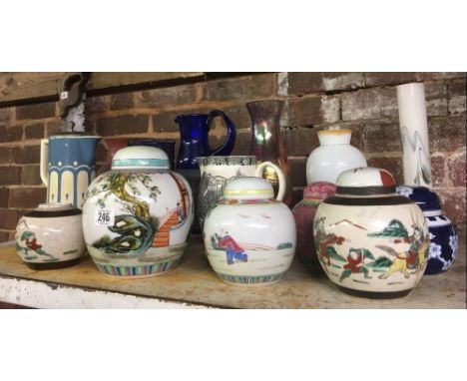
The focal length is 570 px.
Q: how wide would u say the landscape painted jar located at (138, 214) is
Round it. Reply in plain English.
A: 21 centimetres
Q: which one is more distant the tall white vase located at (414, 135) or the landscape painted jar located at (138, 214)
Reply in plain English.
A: That's the tall white vase.
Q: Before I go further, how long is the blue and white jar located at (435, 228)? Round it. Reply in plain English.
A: 17 centimetres.
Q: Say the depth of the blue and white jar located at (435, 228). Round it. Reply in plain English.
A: Roughly 111 centimetres.
